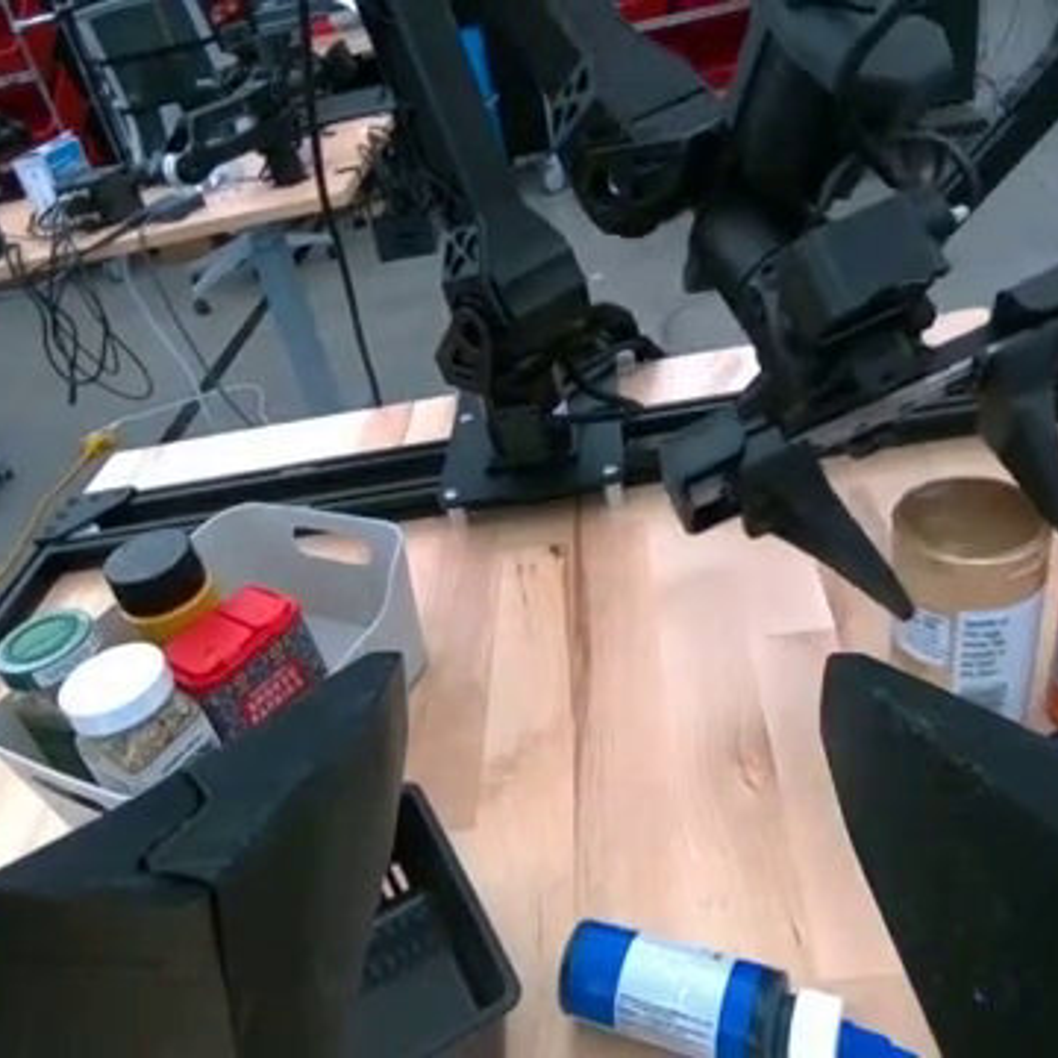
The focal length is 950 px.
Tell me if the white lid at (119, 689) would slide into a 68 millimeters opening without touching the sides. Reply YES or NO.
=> YES
